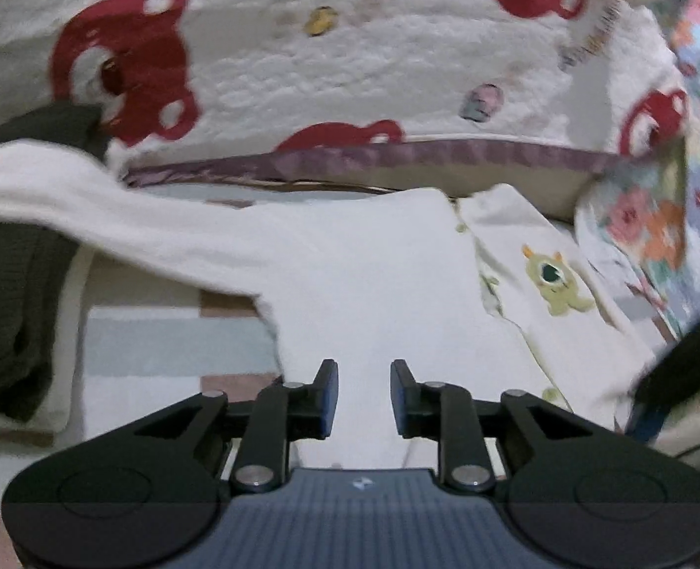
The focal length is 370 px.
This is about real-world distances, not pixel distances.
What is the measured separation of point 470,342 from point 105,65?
0.55m

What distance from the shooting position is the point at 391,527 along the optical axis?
0.05 meters

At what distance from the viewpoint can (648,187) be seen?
64.6cm

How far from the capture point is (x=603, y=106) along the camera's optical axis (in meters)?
0.53

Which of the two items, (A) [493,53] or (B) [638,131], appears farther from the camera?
(B) [638,131]

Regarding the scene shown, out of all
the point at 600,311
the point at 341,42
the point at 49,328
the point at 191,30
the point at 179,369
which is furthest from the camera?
the point at 600,311

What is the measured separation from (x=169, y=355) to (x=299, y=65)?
1.211 ft

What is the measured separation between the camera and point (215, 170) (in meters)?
0.48

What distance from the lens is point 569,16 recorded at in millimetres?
418

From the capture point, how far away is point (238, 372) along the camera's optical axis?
0.964 feet

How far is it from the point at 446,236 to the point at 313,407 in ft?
1.41

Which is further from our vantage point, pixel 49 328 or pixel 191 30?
pixel 191 30

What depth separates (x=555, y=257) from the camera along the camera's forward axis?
0.57m

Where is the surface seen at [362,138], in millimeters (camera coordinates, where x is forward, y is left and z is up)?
(506, -17, 208)

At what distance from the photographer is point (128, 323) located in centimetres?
29.1

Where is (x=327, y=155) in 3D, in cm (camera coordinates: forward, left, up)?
(51.2, 3.3, 18.4)

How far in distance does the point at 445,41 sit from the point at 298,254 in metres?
0.36
